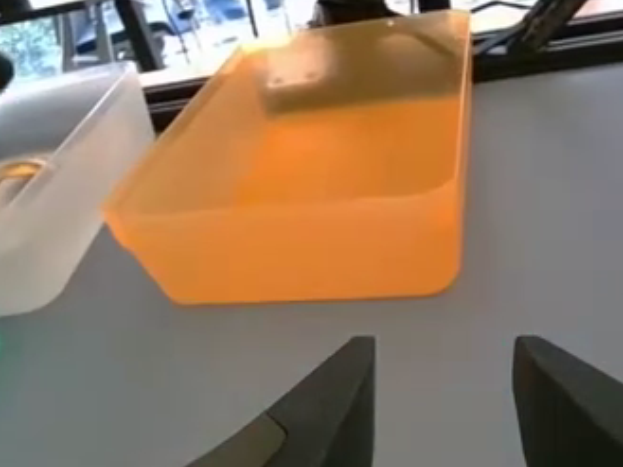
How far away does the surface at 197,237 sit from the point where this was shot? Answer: Estimated at 314 millimeters.
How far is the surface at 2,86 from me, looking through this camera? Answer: Estimated at 364 millimeters.
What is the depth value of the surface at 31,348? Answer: It's roughly 359 millimeters from the lens.
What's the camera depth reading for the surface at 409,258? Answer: 293 millimeters.
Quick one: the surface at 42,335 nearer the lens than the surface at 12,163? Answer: Yes
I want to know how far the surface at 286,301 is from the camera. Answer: Roughly 335 millimeters from the viewpoint.
